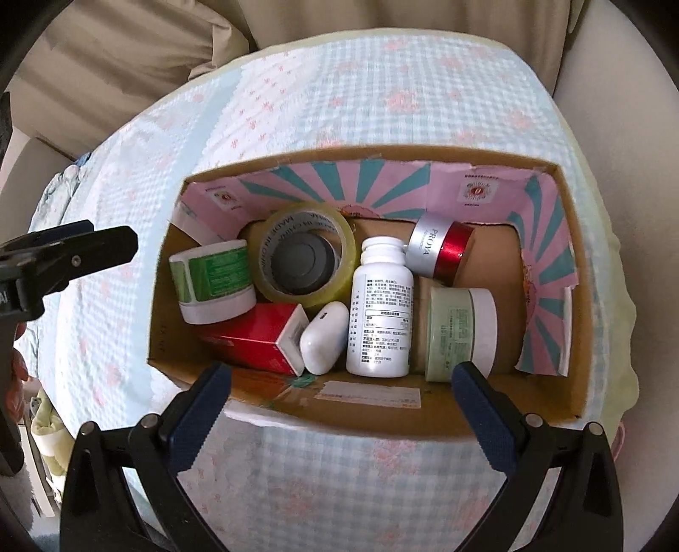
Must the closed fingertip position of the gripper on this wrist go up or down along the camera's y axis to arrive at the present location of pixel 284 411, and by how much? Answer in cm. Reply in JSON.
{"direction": "down", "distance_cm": 3.1}

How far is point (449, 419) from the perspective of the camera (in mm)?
118

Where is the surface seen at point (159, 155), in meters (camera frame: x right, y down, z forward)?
(-0.376, -0.280, 0.390)

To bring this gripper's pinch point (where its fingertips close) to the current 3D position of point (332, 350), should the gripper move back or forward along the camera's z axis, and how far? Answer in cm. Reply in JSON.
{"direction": "forward", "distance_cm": 6.1}

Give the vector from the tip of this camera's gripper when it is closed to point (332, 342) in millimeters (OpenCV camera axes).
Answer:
(-7, 2, 61)

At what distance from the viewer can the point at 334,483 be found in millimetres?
196

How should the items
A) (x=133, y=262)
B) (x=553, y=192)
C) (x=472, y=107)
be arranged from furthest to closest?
(x=133, y=262), (x=472, y=107), (x=553, y=192)

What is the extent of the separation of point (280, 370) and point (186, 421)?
0.126 m

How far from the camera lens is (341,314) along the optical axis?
199 millimetres

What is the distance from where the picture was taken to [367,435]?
117mm

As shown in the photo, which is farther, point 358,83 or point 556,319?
point 358,83

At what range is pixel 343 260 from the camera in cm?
20.5

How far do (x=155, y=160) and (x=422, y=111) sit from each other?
0.510 meters

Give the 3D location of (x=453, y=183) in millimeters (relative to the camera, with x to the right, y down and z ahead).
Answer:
(81, -76, 162)

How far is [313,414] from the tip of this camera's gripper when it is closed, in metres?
0.035

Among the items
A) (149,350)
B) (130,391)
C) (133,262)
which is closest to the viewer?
(149,350)

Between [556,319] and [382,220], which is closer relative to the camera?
[556,319]

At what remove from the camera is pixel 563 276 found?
0.406 feet

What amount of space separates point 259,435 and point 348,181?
249 millimetres

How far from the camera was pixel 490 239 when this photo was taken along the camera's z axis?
0.683 feet

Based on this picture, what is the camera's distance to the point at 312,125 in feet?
0.975

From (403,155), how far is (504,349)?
17.5cm

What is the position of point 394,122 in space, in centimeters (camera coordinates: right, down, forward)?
(6.7, -20.5, 26.6)

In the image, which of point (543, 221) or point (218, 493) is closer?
point (543, 221)

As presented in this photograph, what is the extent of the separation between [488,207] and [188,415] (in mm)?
235

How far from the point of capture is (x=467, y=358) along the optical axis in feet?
0.466

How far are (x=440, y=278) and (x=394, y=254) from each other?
40mm
